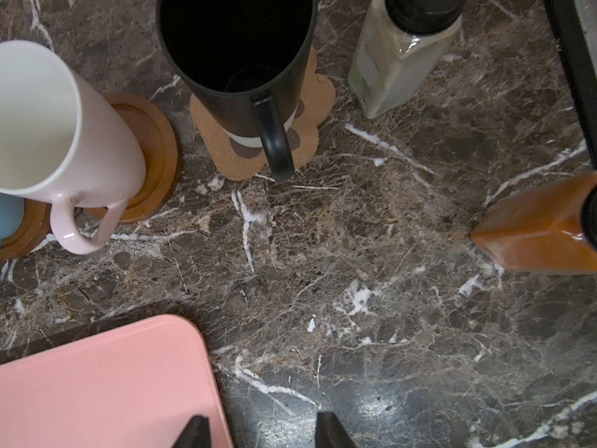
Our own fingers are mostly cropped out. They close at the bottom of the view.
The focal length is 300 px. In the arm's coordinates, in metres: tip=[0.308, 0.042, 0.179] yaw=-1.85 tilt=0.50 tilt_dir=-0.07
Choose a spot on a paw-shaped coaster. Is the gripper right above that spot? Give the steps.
Paw-shaped coaster: pixel (316, 114)
Going straight down, the gripper lands at: (283, 327)
Offset right in the image ≈ 0.030 m
Offset up in the image ≈ 0.173 m
Image right, in the arm's axes = (cos(yaw), sin(yaw)) = (cos(-1.85), sin(-1.85)) = (-0.276, -0.961)
Image up, in the arm's axes = (-sin(yaw), cos(yaw)) = (0.961, -0.276)
Move = offset right × image right + offset up × image up = 0.030 × (-0.276, -0.961) + 0.173 × (0.961, -0.276) = (0.158, -0.077) m
New position = tip + move = (0.308, 0.042) + (0.158, -0.077) = (0.466, -0.035) m
Distance to move = √(0.158² + (-0.077)²) = 0.176 m
Lined up (within 0.02 m)? 0.176 ≥ 0.02, so no
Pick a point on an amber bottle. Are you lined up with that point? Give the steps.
Amber bottle: pixel (540, 232)
Going straight down, the gripper lands at: (283, 327)
Offset right in the image ≈ 0.160 m
Offset up in the image ≈ 0.068 m
Image right, in the arm's axes = (cos(yaw), sin(yaw)) = (cos(-1.85), sin(-1.85)) = (-0.276, -0.961)
Image up, in the arm's axes = (-sin(yaw), cos(yaw)) = (0.961, -0.276)
Move = offset right × image right + offset up × image up = 0.160 × (-0.276, -0.961) + 0.068 × (0.961, -0.276) = (0.021, -0.173) m
New position = tip + move = (0.308, 0.042) + (0.021, -0.173) = (0.329, -0.131) m
Distance to move = √(0.021² + (-0.173)²) = 0.174 m
Lined up (within 0.02 m)? 0.174 ≥ 0.02, so no
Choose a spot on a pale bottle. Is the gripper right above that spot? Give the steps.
Pale bottle: pixel (394, 60)
Going straight down, the gripper lands at: (283, 327)
Offset right in the image ≈ 0.073 m
Offset up in the image ≈ 0.169 m
Image right, in the arm's axes = (cos(yaw), sin(yaw)) = (cos(-1.85), sin(-1.85)) = (-0.276, -0.961)
Image up, in the arm's axes = (-sin(yaw), cos(yaw)) = (0.961, -0.276)
Move = offset right × image right + offset up × image up = 0.073 × (-0.276, -0.961) + 0.169 × (0.961, -0.276) = (0.142, -0.117) m
New position = tip + move = (0.308, 0.042) + (0.142, -0.117) = (0.450, -0.075) m
Distance to move = √(0.142² + (-0.117)²) = 0.184 m
Lined up (within 0.02 m)? 0.184 ≥ 0.02, so no
